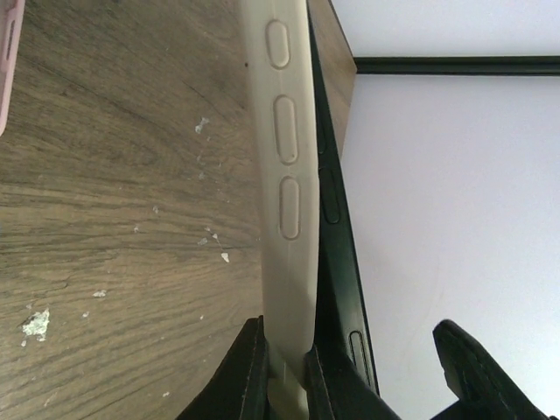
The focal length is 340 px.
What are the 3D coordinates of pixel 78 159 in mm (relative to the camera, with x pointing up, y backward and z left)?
(33, -211, 128)

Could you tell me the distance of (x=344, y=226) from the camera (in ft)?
0.27

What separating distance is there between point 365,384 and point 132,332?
0.27m

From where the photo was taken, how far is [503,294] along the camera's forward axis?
0.68 meters

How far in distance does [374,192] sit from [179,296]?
56.6 centimetres

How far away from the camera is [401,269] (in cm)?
75.2

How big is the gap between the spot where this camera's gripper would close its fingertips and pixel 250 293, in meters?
0.38

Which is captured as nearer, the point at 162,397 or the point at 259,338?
the point at 259,338

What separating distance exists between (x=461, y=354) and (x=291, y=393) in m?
0.05

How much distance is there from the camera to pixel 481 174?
27.78 inches

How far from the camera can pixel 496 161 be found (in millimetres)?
697

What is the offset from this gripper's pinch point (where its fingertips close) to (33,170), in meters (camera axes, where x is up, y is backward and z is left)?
(0.059, -0.094, 0.140)

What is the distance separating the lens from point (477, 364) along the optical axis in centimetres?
8.9

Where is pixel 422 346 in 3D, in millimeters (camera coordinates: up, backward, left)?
(-284, -727, -296)

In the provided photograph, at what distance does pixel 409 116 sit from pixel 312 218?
0.78 m

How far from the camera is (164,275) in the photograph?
30.1cm

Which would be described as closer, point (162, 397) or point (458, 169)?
point (162, 397)

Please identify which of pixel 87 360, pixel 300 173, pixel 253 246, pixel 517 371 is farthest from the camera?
pixel 517 371

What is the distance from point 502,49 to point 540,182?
10.73 inches

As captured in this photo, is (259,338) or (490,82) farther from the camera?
(490,82)

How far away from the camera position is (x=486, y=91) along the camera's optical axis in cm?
71.4

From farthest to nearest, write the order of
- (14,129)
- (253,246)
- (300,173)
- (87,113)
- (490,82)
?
(490,82) > (253,246) > (87,113) > (14,129) > (300,173)

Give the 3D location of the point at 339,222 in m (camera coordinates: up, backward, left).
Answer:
(-0.002, -0.081, -0.013)

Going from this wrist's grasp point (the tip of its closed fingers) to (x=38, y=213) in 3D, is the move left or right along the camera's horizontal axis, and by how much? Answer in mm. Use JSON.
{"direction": "left", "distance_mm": 141}

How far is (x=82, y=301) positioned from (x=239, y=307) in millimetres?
233

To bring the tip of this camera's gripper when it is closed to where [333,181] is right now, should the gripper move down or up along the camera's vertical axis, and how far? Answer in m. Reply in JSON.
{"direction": "up", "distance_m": 0.042}

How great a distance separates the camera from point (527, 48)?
0.65 meters
